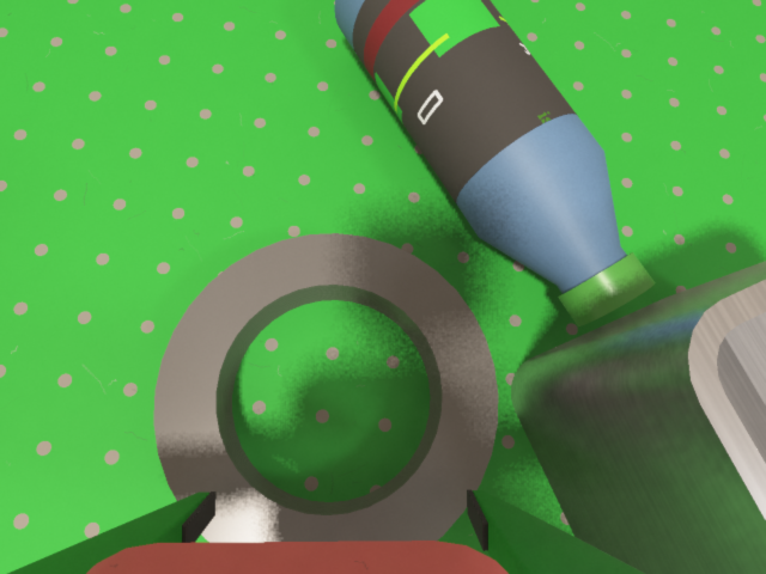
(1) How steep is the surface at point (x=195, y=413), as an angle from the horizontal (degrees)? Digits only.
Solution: 0
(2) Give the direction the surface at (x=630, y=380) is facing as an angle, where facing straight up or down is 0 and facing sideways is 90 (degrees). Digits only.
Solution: 90
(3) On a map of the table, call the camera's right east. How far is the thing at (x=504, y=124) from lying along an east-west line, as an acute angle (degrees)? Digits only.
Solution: 59
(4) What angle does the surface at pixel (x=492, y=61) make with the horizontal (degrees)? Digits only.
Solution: 3
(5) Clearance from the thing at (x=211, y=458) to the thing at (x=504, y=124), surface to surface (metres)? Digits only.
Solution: 0.02
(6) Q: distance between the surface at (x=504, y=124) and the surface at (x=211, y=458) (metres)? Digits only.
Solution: 0.15
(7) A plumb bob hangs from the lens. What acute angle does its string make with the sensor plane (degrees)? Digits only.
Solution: 74
